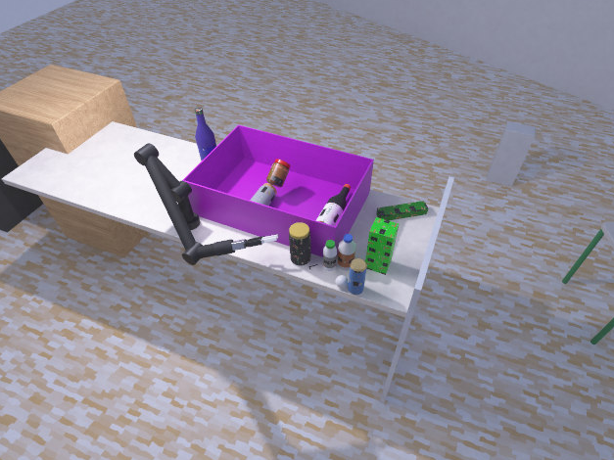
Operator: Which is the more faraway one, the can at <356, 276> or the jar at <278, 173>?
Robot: The jar
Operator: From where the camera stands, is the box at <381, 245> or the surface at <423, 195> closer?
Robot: The box at <381, 245>
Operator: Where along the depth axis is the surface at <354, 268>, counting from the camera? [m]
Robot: ~1.27 metres
